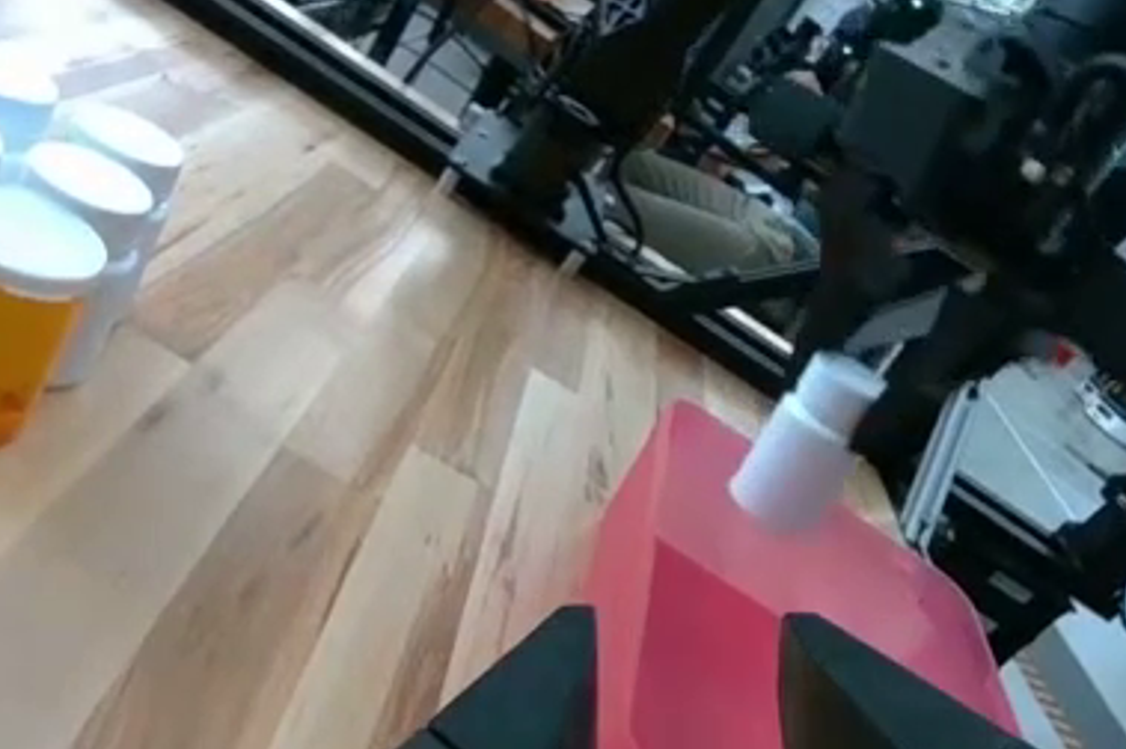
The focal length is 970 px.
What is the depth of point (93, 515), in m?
0.296
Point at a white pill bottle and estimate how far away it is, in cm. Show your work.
Location: (794, 462)
Edges: (764, 525), (858, 359)
Apparent size = √((858 − 764)² + (525 − 359)²) = 191 px
Actual size ≈ 8.0 cm
Depth = focal length × actual size / apparent size = 970 × 8.0 / 191 = 40.6 cm
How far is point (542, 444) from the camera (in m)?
0.501
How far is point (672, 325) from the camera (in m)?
0.774
